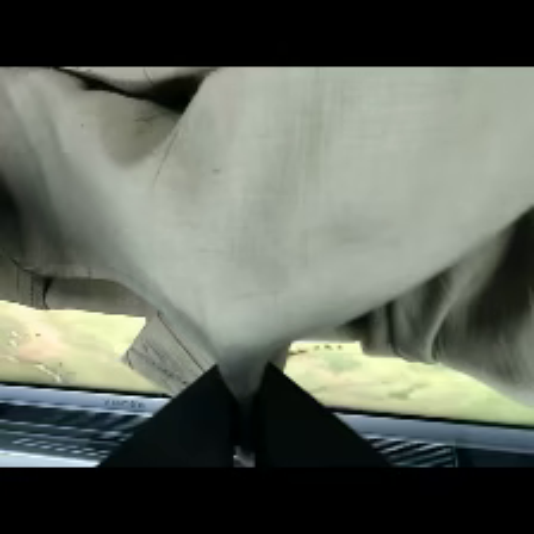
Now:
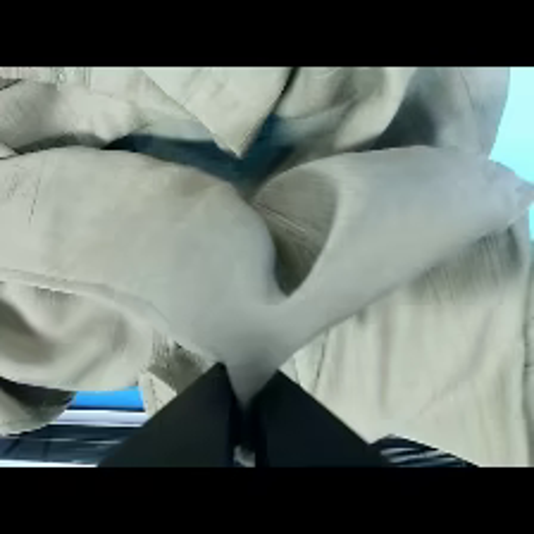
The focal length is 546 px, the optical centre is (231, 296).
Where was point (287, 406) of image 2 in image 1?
on the gripper
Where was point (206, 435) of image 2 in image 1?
on the gripper
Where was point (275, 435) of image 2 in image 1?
on the gripper
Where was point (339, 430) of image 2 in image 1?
on the gripper
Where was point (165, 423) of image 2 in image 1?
on the gripper
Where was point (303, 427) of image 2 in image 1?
on the gripper
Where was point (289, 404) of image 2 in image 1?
on the gripper
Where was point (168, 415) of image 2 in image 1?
on the gripper
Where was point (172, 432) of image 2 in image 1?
on the gripper
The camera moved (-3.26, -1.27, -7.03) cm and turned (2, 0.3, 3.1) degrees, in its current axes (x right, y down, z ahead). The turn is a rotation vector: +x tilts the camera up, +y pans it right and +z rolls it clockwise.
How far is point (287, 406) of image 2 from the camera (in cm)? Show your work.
Match in image 1: it moves with the camera, so can't triangulate
Depth ≈ 12.5 cm
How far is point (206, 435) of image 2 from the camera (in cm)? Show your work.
Match in image 1: it moves with the camera, so can't triangulate
Depth ≈ 10.9 cm
